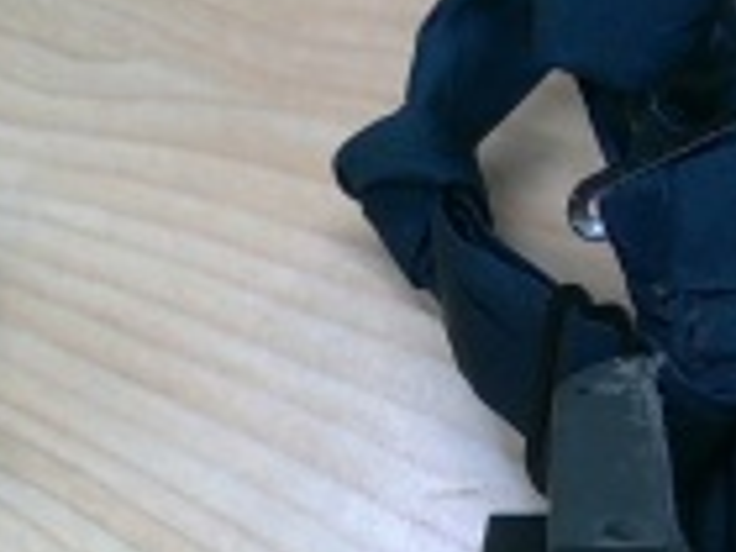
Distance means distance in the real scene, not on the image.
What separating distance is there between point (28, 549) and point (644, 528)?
107mm

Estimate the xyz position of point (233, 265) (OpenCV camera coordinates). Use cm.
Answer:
(-1.9, -0.1, 18.4)

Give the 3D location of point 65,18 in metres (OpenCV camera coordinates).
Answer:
(-0.056, -0.049, 0.246)

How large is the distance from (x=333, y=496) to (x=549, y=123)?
7.0 cm

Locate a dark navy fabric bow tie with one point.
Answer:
(696, 197)

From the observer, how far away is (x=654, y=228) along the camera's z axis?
0.100 meters

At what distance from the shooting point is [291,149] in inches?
7.77

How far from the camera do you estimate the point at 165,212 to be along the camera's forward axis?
197mm

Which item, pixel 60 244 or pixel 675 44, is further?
pixel 60 244

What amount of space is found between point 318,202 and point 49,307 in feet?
0.144

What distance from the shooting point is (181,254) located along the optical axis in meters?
0.189

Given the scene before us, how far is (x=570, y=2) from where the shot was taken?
0.364ft

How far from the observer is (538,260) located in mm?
164

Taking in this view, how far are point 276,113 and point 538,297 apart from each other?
0.321 ft

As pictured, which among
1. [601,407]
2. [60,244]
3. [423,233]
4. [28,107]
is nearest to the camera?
[601,407]

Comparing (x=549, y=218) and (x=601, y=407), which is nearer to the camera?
(x=601, y=407)

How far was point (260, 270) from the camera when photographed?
7.12 inches

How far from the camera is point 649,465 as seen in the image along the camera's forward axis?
8.3 cm
